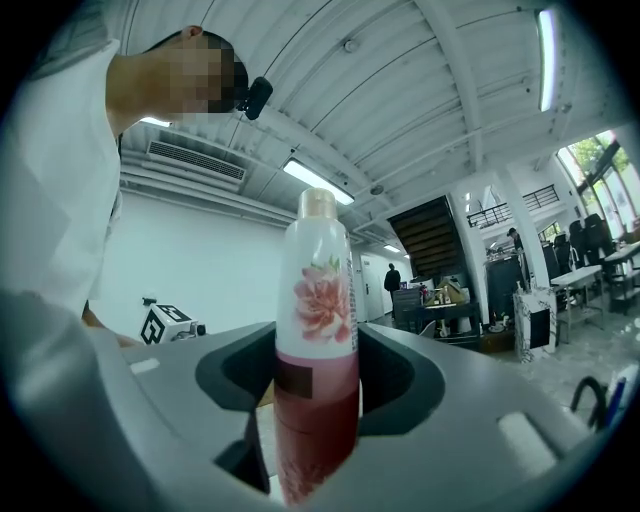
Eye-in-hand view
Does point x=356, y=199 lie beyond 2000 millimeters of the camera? yes
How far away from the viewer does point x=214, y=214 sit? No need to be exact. Its depth is about 211 centimeters.
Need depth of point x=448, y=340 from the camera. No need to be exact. 158 centimeters, roughly.
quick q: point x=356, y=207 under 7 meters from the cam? yes
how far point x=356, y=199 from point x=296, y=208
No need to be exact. About 122 centimeters, straight-line.
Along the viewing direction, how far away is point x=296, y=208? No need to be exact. Close to 301 centimeters.
